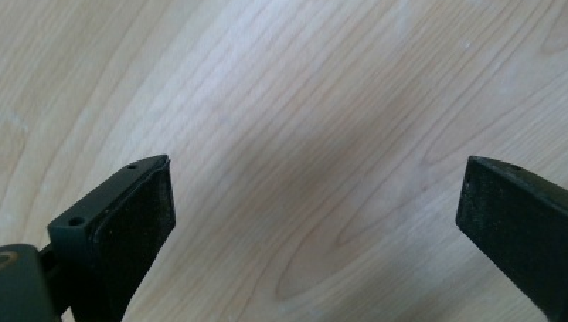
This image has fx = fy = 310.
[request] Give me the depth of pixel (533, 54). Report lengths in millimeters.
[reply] about 115 mm
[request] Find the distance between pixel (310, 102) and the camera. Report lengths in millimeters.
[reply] about 123 mm
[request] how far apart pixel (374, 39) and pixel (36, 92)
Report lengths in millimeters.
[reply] about 142 mm
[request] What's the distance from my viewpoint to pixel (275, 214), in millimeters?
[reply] about 134 mm
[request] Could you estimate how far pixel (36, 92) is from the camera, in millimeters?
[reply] about 130 mm
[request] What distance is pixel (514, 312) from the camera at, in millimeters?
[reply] about 138 mm
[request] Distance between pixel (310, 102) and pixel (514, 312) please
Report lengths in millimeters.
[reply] about 132 mm
